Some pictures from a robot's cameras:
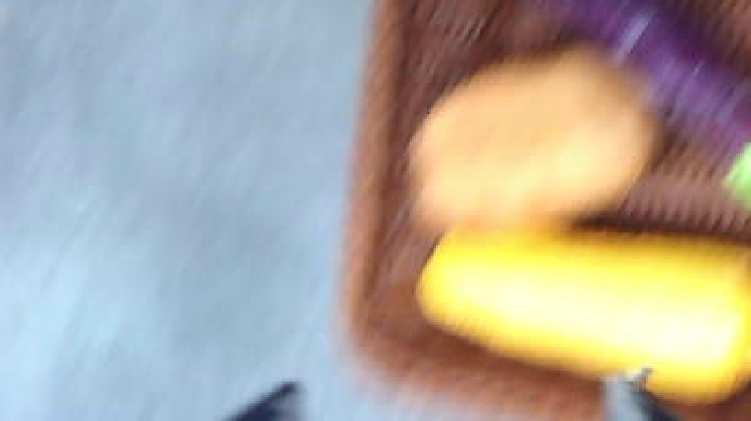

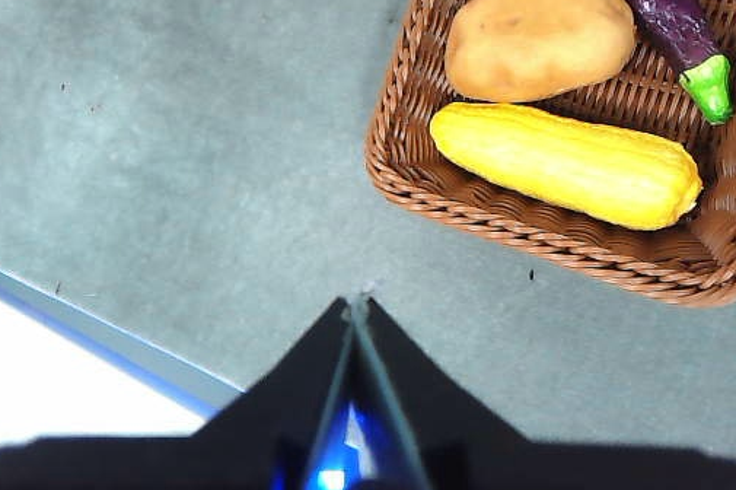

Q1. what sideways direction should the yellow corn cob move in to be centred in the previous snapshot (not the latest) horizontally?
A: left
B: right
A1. A

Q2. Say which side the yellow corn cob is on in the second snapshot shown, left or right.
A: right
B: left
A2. A

